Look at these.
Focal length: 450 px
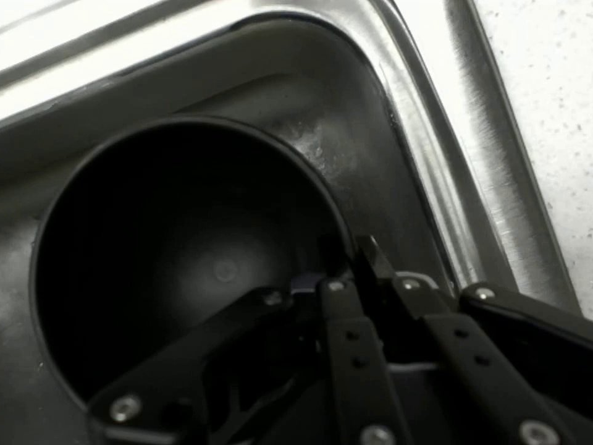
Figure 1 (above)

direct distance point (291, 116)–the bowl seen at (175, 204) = 164 millimetres
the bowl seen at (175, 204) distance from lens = 192 millimetres
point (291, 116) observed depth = 332 millimetres
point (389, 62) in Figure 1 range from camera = 228 millimetres
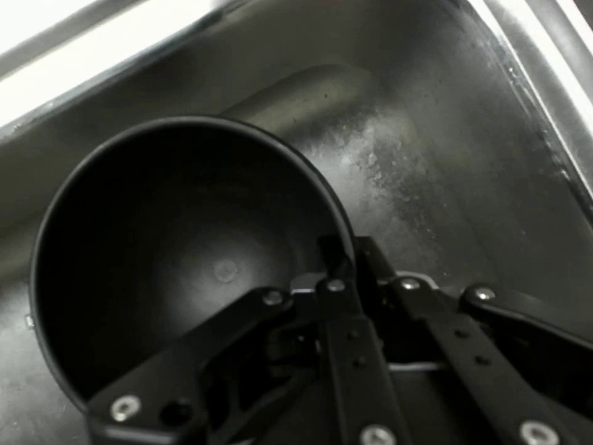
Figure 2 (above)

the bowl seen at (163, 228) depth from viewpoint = 195 millimetres
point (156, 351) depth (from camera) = 190 millimetres
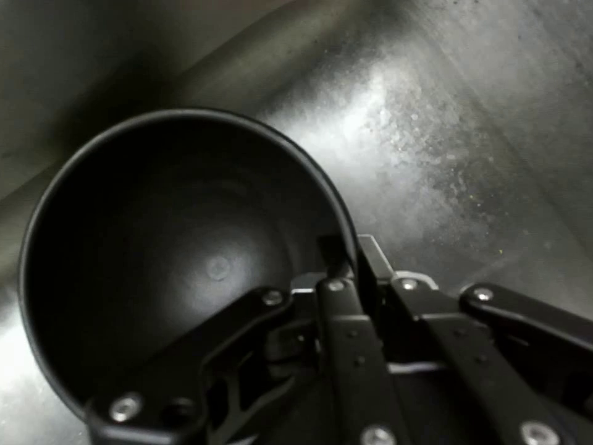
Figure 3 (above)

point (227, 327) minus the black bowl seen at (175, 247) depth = -93 millimetres
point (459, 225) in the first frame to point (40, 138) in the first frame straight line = 239 millimetres
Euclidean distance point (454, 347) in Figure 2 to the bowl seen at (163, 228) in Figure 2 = 136 millimetres
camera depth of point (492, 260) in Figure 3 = 216 millimetres
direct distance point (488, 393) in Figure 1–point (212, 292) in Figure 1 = 148 millimetres
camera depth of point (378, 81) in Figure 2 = 259 millimetres
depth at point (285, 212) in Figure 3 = 192 millimetres
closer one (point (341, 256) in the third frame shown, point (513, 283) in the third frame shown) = Point (341, 256) in the third frame shown
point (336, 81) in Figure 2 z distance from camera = 263 millimetres
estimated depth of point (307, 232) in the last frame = 189 millimetres
